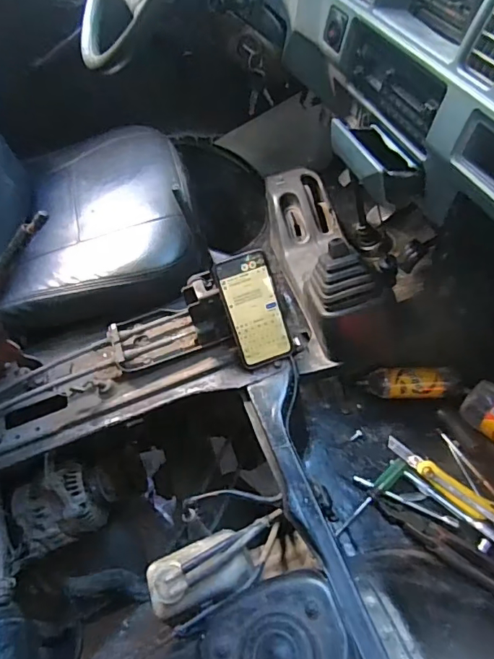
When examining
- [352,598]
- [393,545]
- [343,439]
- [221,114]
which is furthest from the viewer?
[221,114]

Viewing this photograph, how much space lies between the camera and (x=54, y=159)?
97.5 centimetres

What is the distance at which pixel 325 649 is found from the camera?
20.60 inches

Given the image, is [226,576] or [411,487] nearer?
[226,576]

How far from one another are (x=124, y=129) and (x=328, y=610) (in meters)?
0.91

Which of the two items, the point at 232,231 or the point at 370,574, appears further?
the point at 232,231

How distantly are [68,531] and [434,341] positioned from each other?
0.68 metres

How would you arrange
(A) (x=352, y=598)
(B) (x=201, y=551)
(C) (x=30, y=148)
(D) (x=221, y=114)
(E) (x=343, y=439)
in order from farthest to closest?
1. (D) (x=221, y=114)
2. (C) (x=30, y=148)
3. (E) (x=343, y=439)
4. (B) (x=201, y=551)
5. (A) (x=352, y=598)

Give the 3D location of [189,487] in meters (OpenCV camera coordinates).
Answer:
(-0.116, 0.319, 1.018)

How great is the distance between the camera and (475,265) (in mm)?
826

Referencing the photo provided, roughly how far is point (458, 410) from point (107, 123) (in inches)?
35.23

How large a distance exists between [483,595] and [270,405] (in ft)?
1.22

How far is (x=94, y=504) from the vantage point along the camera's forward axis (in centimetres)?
75.8

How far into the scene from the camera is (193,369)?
29.44 inches

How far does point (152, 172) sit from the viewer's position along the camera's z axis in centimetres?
89.2

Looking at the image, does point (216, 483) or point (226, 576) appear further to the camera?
point (216, 483)

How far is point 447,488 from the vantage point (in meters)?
0.79

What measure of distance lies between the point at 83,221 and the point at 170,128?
395 millimetres

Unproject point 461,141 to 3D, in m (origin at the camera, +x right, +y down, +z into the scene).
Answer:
(0.203, -0.179, 0.460)

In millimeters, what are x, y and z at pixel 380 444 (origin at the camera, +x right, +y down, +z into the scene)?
(232, 198, 863)

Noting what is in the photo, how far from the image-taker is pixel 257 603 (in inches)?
22.17

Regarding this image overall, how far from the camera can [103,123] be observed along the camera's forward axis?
1.03 metres

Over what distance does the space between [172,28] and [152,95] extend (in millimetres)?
138
